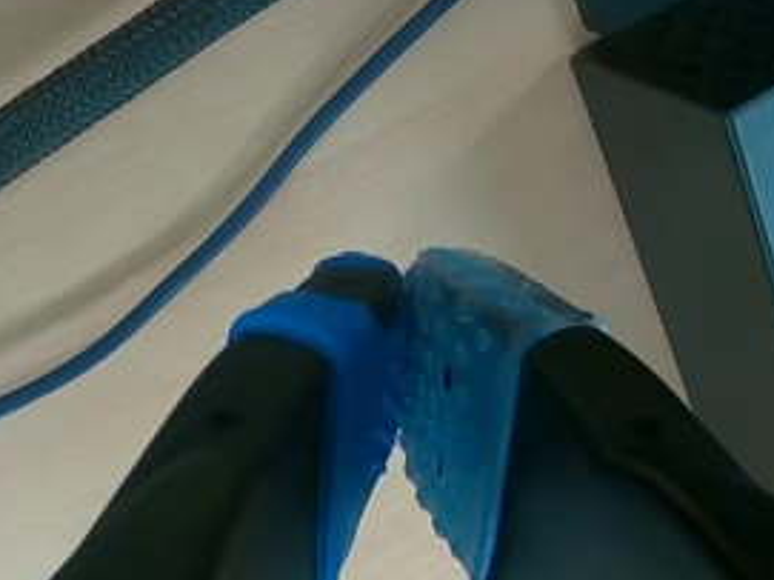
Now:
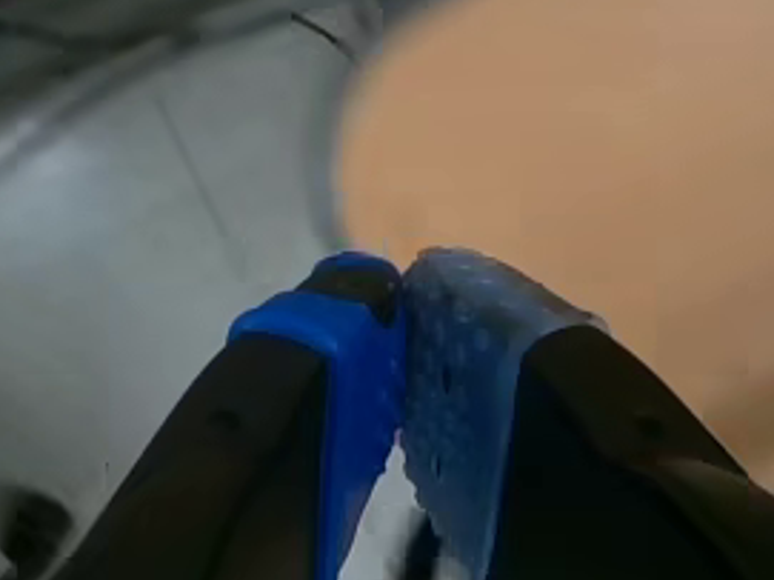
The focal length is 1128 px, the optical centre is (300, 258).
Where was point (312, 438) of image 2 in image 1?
on the gripper
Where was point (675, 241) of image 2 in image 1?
out of view
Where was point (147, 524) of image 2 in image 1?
on the gripper
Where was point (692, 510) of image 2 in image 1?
on the gripper
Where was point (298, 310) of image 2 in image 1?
on the gripper
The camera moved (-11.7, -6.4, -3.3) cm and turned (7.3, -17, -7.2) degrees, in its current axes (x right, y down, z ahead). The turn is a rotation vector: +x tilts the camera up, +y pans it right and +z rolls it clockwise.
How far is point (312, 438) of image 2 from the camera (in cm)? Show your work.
Match in image 1: it moves with the camera, so can't triangulate
Depth by eye ≈ 10.0 cm
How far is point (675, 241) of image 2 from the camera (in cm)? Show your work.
Match in image 1: out of view, so can't triangulate
Depth by eye ≈ 31.2 cm
